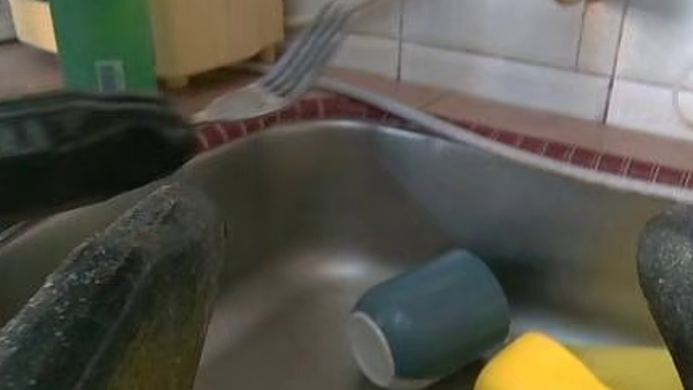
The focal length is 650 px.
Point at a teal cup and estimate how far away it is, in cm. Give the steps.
Position in the image: (437, 316)
Opposite edges: (355, 359), (499, 287)
Size in the image = sqrt((499 - 355)^2 + (359 - 287)^2) = 161 px
Actual size ≈ 11.2 cm
Distance = focal length * actual size / size in the image = 650 * 11.2 / 161 = 45.2 cm
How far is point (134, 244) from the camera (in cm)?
7.6
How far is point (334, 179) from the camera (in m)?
0.529
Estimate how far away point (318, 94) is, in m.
0.548
